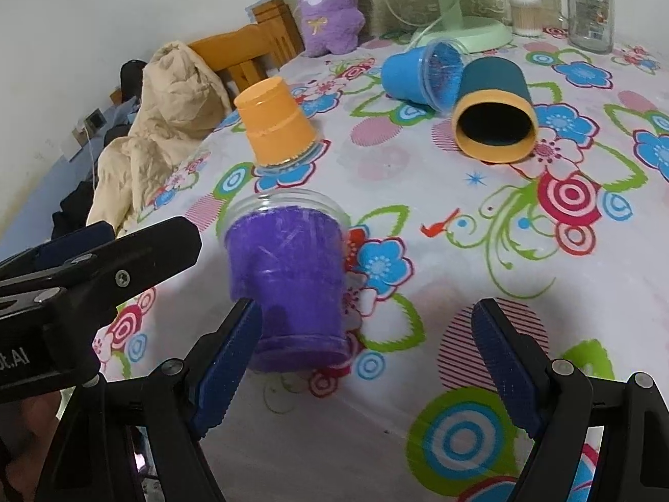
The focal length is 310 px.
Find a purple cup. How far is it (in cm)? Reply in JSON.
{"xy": [290, 278], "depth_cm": 13.7}
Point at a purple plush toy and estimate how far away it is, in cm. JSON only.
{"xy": [328, 5], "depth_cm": 47.2}
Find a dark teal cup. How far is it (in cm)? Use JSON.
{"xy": [496, 110], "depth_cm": 25.8}
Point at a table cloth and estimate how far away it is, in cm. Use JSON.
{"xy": [420, 176], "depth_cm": 24.1}
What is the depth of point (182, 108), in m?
0.623
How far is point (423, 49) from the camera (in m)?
0.254
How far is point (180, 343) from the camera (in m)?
0.192
